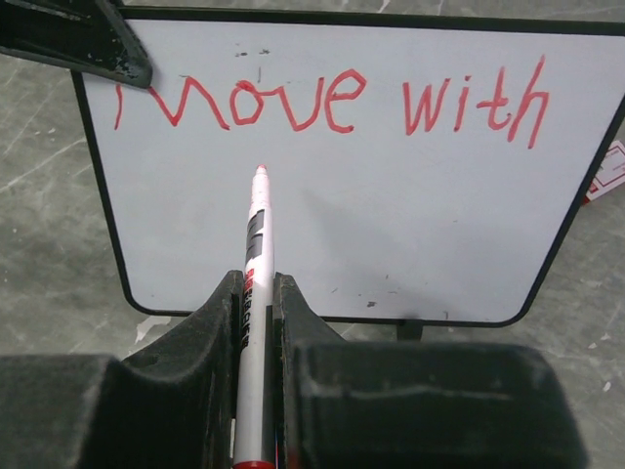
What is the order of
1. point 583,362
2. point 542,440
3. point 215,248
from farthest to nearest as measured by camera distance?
point 583,362
point 215,248
point 542,440

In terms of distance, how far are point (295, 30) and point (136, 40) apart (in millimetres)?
81

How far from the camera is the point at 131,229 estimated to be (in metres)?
0.280

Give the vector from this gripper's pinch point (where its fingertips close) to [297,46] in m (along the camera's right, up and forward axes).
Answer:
(0.009, 0.115, 0.069)

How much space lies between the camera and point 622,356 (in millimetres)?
365

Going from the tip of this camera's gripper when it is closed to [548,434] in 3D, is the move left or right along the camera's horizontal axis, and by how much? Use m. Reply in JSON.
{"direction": "right", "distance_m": 0.034}

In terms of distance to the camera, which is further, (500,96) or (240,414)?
(500,96)

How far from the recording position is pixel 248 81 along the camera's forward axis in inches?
8.92

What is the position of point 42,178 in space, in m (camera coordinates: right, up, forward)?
(-0.247, 0.051, 0.367)

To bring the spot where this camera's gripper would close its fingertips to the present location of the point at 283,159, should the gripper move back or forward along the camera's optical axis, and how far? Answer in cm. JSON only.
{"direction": "forward", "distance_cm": 10.4}

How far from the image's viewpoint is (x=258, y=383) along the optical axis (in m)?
0.105

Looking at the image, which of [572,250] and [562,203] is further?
[572,250]

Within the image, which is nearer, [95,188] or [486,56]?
[486,56]

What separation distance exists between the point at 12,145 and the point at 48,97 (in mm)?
59

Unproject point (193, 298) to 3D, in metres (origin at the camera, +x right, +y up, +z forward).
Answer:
(-0.090, -0.048, 0.314)

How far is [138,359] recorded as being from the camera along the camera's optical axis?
0.075 metres

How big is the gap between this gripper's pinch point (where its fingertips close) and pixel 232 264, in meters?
0.153

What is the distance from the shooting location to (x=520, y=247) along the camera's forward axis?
0.290m

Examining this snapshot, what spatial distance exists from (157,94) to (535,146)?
215 millimetres

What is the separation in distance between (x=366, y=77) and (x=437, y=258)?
0.132 metres

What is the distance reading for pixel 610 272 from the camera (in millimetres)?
389

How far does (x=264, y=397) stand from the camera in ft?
0.338

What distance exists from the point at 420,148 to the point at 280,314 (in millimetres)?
173

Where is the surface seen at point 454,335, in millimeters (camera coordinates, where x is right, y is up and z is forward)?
(116, -83, 358)

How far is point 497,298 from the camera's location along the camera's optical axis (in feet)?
1.034

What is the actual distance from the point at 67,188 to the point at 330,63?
10.89 inches

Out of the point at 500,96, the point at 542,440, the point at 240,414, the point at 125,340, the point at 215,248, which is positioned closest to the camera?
the point at 542,440
